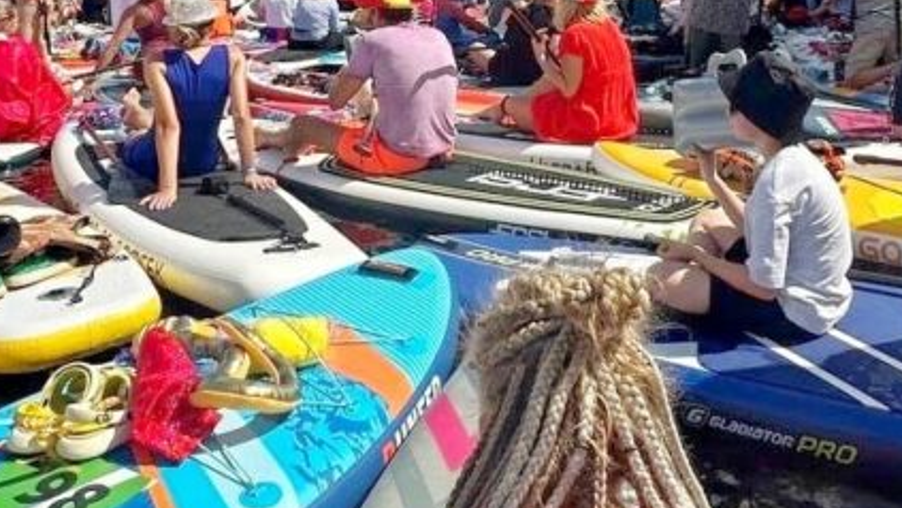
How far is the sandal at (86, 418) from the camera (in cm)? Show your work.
Edge pixels: (91, 365), (91, 458)
Actual size ≈ 26.6 cm
Size in the image = 458 - 365 = 93 px
Focal length ≈ 1170 px
Distance from the camera = focal length * actual size / size in the image = 1170 * 26.6 / 93 = 334.6 cm
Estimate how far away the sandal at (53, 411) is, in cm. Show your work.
Edge pixels: (89, 362), (9, 454)
Actual size ≈ 35.4 cm
Size in the image = sqrt((89 - 9)^2 + (454 - 362)^2) = 122 px
Distance from the camera = focal length * actual size / size in the image = 1170 * 35.4 / 122 = 339.5 cm
